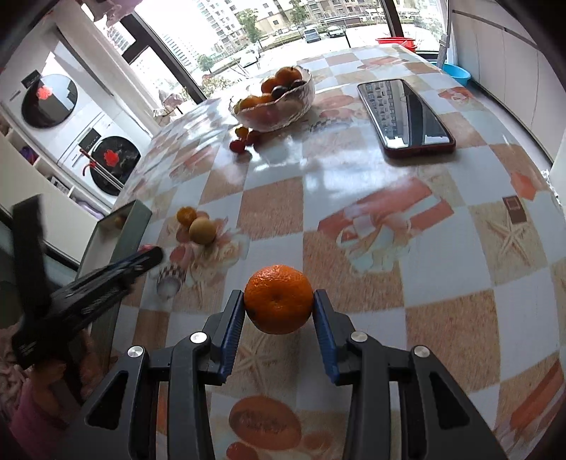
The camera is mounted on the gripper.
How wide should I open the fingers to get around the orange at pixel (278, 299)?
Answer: 36 millimeters.
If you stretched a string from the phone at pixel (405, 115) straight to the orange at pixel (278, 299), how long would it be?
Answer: 215 millimeters.
